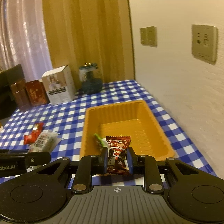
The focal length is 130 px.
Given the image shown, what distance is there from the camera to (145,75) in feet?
2.115

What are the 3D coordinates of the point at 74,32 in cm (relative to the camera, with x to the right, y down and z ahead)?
(-21.6, -45.9, 62.3)

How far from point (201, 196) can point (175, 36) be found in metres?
0.419

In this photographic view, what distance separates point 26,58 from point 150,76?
5.243 feet

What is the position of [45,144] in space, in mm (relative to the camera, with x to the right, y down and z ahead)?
(-102, 49, 174)

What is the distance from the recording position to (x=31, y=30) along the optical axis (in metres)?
1.142

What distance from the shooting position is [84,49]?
27.13 inches

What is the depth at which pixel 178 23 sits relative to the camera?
0.276 m

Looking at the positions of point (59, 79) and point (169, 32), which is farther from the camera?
point (59, 79)

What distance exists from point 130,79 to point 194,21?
62.9 centimetres

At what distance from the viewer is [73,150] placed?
1.268 ft

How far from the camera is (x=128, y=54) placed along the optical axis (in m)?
0.747

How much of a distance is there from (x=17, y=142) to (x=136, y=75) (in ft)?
2.546

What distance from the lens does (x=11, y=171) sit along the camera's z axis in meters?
0.086

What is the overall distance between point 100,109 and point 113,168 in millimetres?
344

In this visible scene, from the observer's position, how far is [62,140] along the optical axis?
0.436 metres

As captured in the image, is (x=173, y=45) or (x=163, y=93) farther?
(x=163, y=93)

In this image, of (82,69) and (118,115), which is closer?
(118,115)

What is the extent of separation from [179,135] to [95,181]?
291 mm

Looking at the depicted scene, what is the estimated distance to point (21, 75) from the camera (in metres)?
0.931

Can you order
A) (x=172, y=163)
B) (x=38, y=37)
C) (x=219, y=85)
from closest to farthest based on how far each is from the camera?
(x=172, y=163) < (x=219, y=85) < (x=38, y=37)

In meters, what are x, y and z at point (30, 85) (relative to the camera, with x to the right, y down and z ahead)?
(-0.472, -0.162, 0.634)

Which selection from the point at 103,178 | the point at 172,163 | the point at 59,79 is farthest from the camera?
the point at 59,79
